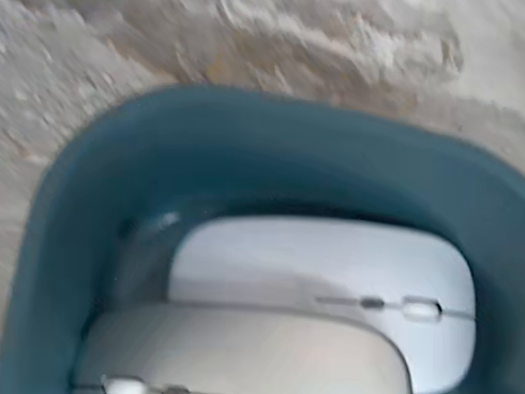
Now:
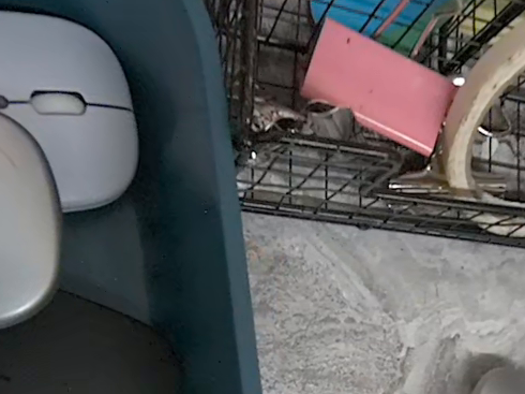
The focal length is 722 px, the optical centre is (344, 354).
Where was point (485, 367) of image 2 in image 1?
out of view
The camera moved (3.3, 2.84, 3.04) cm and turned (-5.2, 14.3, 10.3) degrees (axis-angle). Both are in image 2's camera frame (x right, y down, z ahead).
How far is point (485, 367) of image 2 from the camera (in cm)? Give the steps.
Match in image 1: out of view, so can't triangulate
Estimated depth ≈ 29.2 cm
